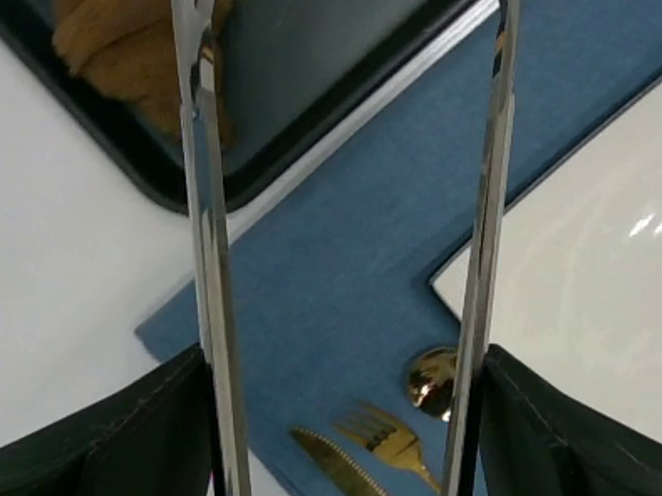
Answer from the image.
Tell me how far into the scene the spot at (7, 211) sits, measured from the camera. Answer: Roughly 33.8 centimetres.
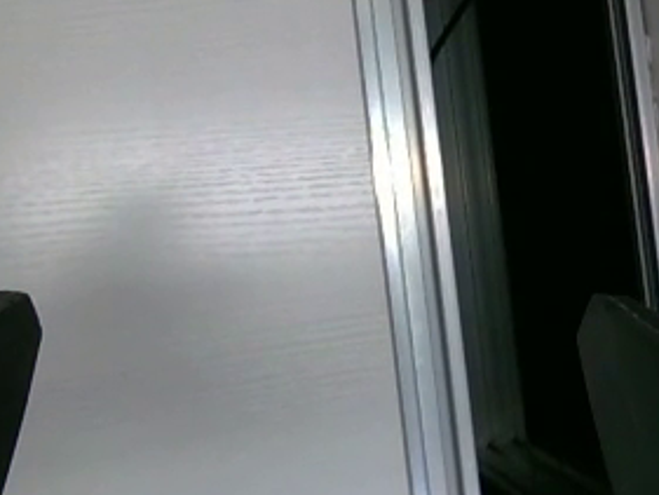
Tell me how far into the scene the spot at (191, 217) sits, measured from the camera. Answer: Roughly 46.4 centimetres.
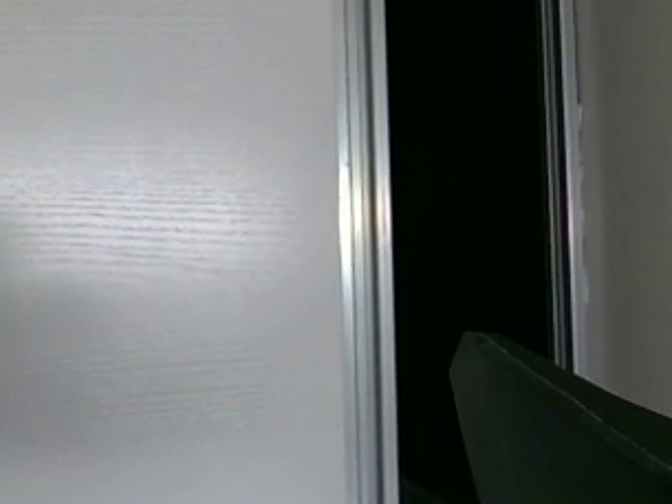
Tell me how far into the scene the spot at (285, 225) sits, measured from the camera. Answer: Roughly 48.0 centimetres.
